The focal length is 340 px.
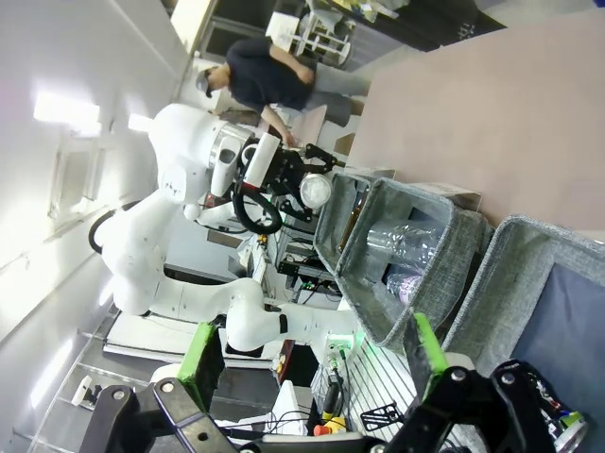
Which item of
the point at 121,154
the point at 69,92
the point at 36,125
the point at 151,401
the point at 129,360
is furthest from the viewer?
the point at 121,154

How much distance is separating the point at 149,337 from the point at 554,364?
12.819ft

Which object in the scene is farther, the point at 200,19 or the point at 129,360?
the point at 200,19

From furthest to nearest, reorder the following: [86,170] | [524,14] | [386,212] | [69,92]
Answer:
[86,170] → [69,92] → [524,14] → [386,212]

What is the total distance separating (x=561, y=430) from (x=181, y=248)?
4.79m

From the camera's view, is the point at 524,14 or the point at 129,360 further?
the point at 129,360

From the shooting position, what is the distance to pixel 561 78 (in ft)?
1.08

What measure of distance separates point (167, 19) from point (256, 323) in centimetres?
466.2

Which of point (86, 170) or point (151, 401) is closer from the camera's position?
point (151, 401)

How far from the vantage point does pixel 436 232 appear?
55.1 centimetres

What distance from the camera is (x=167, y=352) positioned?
11.099ft

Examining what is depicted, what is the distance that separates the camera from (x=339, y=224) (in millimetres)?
970

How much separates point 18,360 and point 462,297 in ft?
9.90

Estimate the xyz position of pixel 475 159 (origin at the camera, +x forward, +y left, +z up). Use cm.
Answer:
(50.2, -28.0, 12.2)

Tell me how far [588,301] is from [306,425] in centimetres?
98.4

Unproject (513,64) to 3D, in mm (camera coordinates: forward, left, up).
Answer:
(428, -337, 271)

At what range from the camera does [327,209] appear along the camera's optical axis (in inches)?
38.13

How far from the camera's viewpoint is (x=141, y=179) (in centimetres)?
449.7

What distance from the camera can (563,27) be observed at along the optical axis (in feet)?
1.05

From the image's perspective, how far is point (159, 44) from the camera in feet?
12.60

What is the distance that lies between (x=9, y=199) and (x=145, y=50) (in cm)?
265.9

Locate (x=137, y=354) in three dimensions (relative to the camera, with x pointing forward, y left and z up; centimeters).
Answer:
(323.0, 177.9, -129.9)

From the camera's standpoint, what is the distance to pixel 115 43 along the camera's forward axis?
8.849ft
